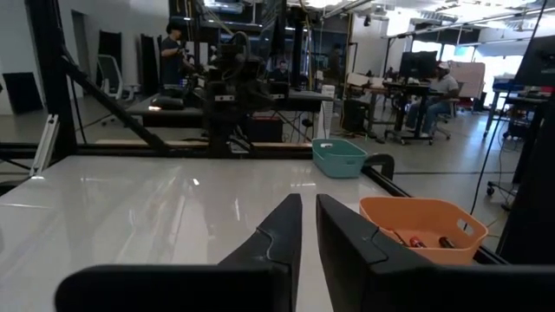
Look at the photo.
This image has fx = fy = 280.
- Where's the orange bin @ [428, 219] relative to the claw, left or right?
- Right.
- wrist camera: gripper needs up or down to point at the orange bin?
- Down.
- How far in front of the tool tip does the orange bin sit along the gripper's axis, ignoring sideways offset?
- Around 28.4 centimetres.
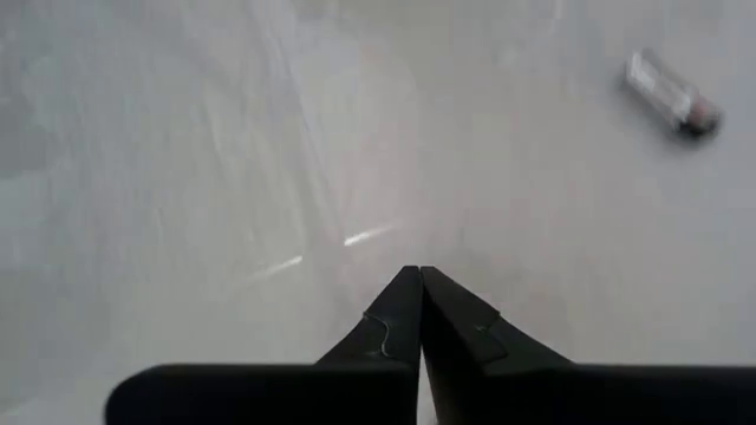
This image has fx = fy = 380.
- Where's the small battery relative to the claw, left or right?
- Right.
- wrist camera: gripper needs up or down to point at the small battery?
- Up.
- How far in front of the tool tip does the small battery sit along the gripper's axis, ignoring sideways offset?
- Around 8.2 centimetres.
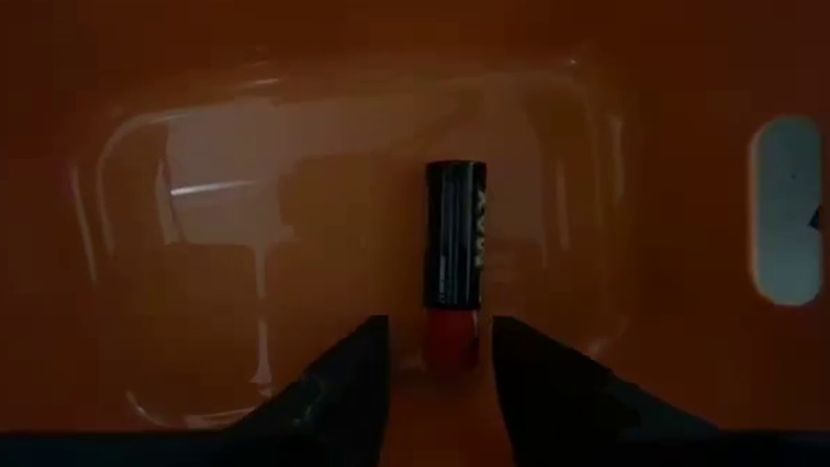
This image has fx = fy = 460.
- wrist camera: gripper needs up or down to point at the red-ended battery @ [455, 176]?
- Up.
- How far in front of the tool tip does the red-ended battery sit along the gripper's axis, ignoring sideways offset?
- Around 1.0 centimetres.
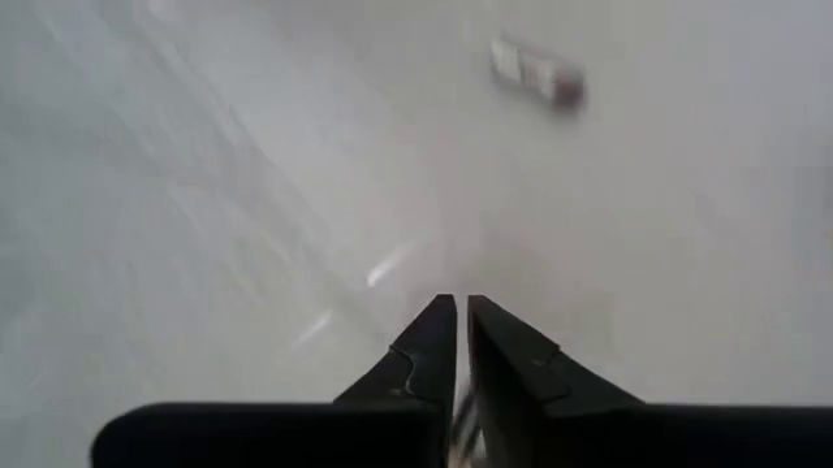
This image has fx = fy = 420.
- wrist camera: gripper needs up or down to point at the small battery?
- Up.
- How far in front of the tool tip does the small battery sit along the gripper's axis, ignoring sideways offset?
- Around 13.6 centimetres.
